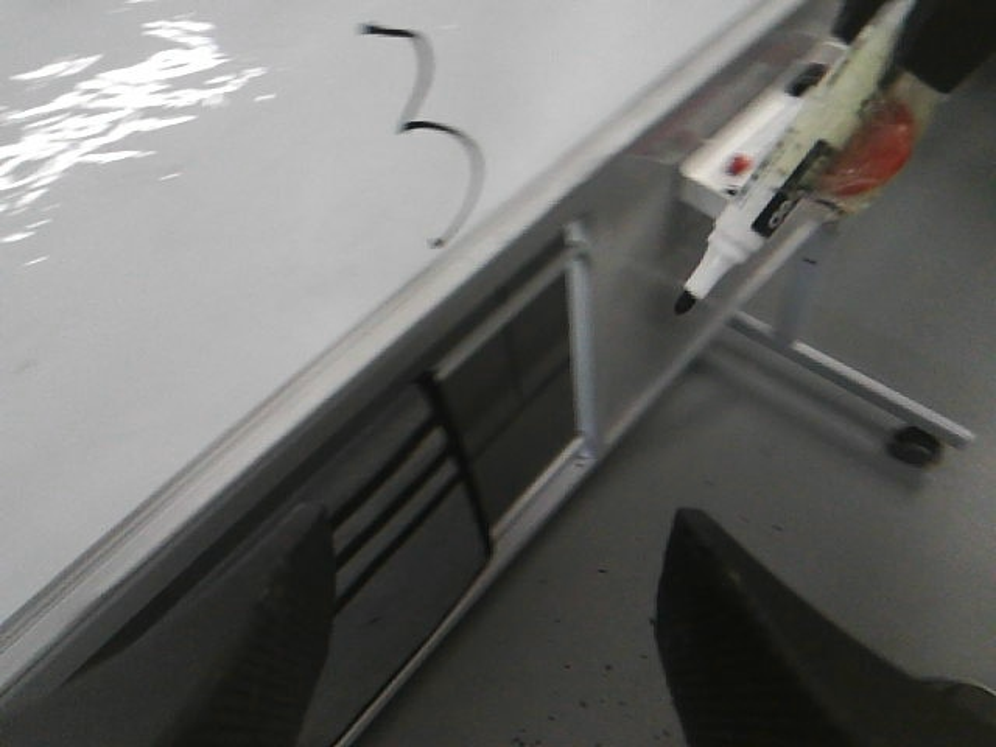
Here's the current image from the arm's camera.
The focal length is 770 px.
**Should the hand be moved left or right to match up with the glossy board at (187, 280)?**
left

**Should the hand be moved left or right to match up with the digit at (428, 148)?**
left

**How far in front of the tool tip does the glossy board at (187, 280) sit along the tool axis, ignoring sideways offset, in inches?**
7.6

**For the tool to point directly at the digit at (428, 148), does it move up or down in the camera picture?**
up

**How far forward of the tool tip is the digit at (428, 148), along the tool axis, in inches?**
10.3

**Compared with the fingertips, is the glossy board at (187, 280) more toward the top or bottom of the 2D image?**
top

